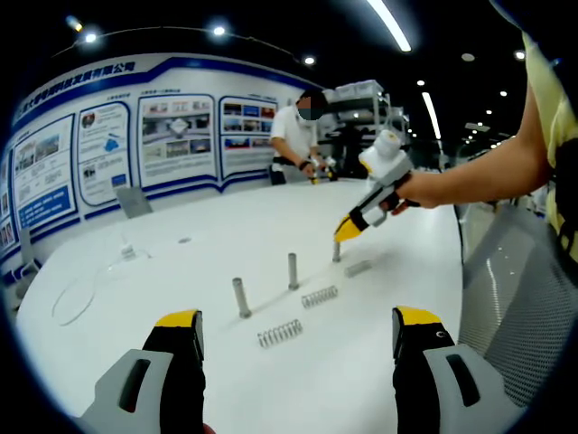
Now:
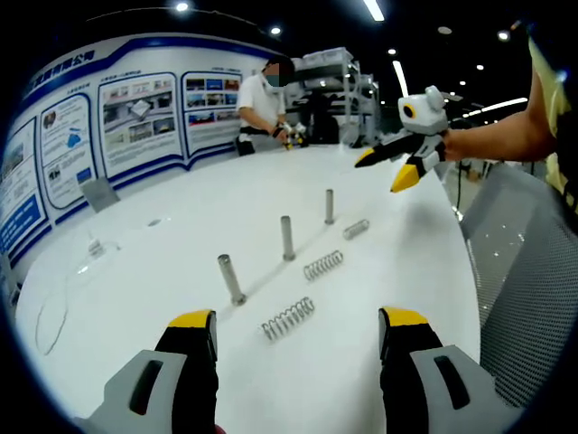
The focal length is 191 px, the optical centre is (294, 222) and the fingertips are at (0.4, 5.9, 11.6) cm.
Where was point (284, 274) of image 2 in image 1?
[287, 299]
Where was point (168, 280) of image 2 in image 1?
[190, 291]
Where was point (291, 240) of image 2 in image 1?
[296, 273]
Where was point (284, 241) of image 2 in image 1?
[290, 274]
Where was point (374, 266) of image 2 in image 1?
[369, 301]
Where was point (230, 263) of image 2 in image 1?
[242, 285]
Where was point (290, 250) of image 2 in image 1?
[294, 282]
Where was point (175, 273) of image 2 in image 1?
[197, 286]
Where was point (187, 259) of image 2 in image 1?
[208, 276]
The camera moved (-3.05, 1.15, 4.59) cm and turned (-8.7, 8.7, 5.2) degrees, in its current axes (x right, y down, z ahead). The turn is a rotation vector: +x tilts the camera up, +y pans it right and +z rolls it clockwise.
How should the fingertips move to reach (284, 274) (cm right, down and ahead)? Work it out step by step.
Same point in image 1: (287, 299)
Lens distortion: small
With the camera's turn undone = (287, 299) rotated by (8.7, -8.7, -5.2) degrees = (264, 269)
Parallax in x = 264 - 284 = -20 px
Pixels from centre = 264 - 294 = -30 px
Depth = (focal length · move right - pixels from centre · move ahead) / parallax = (191 · (-3.05) - (-30) · 4.59) / (-20) = (-582.55 - (-137.7)) / (-20) = -444.85 / (-20) = 22.2 cm
Right of the camera ≈ -1.2 cm
Down from the camera ≈ 6.2 cm
Offset = (right, down, depth) - fingertips = (-1.2, 6.2, 22.2) - (0.4, 5.9, 11.6) = (-1.6, 0.3, 10.6) cm
If I closed now, would that point be between the fingertips? no
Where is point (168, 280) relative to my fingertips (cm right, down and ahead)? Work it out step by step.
Same point in image 1: (190, 291)
Lens distortion: too large to triangulate
Estimated depth ≈ 20.5 cm
Right of the camera ≈ -16.6 cm
Down from the camera ≈ 7.8 cm
Offset = (right, down, depth) - fingertips = (-16.6, 7.8, 20.5) - (0.4, 5.9, 11.6) = (-17.0, 1.9, 8.9) cm
If I closed now, would that point be between the fingertips? no
